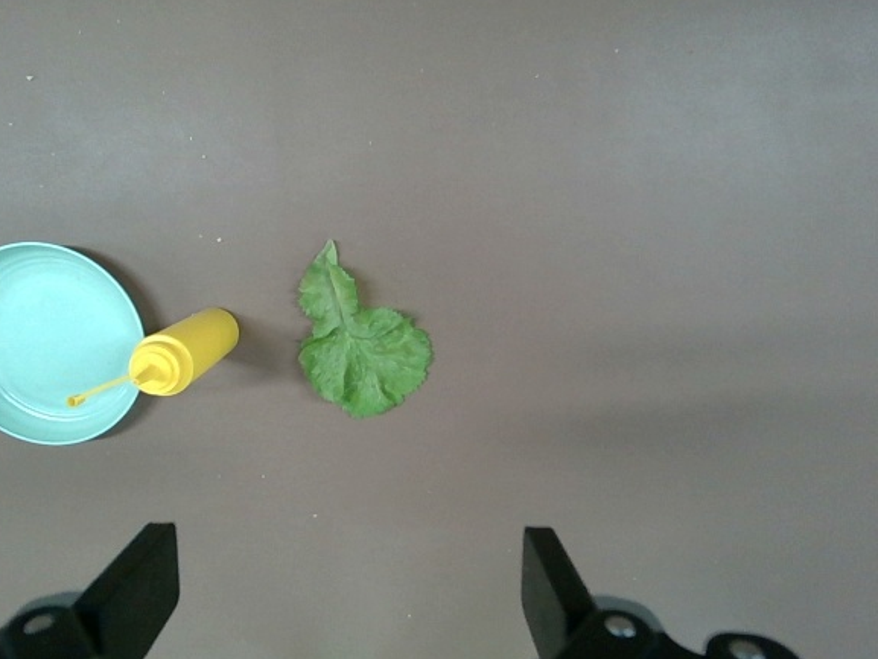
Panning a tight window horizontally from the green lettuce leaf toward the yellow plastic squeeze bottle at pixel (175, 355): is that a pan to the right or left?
Left
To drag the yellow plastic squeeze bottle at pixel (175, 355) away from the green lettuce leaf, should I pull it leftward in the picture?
Yes
